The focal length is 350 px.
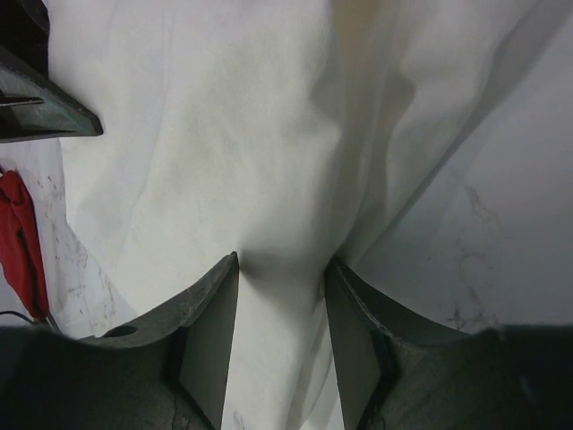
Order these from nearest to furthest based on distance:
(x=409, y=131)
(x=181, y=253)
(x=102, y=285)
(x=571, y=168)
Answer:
1. (x=571, y=168)
2. (x=409, y=131)
3. (x=181, y=253)
4. (x=102, y=285)

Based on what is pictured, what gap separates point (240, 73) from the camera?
13.8 cm

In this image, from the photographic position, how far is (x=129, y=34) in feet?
0.646

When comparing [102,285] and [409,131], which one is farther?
[102,285]

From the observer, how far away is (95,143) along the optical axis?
9.28 inches

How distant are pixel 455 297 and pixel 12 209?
68.4cm

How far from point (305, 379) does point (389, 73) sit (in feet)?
0.445

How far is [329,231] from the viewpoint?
0.131 metres

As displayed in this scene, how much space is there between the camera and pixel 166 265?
206 millimetres

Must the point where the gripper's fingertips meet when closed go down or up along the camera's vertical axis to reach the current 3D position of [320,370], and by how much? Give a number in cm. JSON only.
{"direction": "down", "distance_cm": 5.2}

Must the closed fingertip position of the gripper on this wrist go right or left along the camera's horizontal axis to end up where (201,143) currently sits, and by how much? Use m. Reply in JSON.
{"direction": "left", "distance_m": 0.037}

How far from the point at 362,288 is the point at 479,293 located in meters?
0.042

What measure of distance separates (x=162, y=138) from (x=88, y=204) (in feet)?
0.389

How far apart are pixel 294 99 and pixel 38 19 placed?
21.8cm

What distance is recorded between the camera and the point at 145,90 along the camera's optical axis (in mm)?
197

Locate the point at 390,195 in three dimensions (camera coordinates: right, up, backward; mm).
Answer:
(38, 7, -124)

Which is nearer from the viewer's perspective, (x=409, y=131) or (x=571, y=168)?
(x=571, y=168)

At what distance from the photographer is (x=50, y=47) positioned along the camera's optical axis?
0.755 ft

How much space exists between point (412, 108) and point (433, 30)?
2.2 centimetres

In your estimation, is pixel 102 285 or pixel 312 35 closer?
pixel 312 35

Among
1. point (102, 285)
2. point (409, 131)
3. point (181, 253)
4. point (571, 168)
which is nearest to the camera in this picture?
point (571, 168)

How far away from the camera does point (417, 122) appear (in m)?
0.110

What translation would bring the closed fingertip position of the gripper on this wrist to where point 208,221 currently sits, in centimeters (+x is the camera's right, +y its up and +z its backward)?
(-3.6, 1.8, -2.3)

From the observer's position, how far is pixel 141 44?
193 mm

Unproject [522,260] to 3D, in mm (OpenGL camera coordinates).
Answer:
(71, -13, -104)

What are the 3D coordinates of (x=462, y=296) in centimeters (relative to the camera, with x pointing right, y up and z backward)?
(6.1, -2.7, -11.9)

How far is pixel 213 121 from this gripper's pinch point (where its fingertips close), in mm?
69
